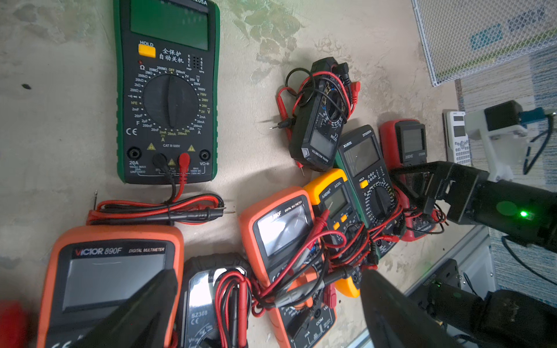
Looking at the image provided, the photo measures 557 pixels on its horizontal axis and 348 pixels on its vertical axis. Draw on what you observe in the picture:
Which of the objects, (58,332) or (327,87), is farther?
(327,87)

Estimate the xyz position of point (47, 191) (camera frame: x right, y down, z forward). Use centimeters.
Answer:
(-17.0, 1.6, 14.8)

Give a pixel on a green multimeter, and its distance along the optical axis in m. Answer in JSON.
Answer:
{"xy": [167, 90], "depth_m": 0.168}

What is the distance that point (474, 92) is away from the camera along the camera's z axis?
0.487 m

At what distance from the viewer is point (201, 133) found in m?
0.178

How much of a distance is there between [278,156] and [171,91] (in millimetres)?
129

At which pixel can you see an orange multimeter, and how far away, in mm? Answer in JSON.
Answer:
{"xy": [283, 241], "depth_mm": 190}

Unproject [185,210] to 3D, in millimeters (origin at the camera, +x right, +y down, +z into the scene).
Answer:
(-75, 34, 171)

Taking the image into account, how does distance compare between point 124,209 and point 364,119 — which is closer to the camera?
point 124,209

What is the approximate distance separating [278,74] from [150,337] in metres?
0.247

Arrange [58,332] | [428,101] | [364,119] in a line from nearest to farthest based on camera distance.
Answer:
1. [58,332]
2. [364,119]
3. [428,101]

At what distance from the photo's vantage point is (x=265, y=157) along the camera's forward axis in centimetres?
23.1

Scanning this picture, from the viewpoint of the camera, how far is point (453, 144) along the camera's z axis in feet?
1.412

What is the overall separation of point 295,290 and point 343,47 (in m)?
0.313

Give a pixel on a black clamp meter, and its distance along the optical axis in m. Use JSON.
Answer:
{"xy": [208, 301], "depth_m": 0.170}

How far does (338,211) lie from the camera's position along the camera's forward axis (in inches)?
9.11

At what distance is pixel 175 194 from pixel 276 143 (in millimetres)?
121

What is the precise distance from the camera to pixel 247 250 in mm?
186

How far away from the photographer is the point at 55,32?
0.501 ft

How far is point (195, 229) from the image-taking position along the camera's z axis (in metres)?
0.195
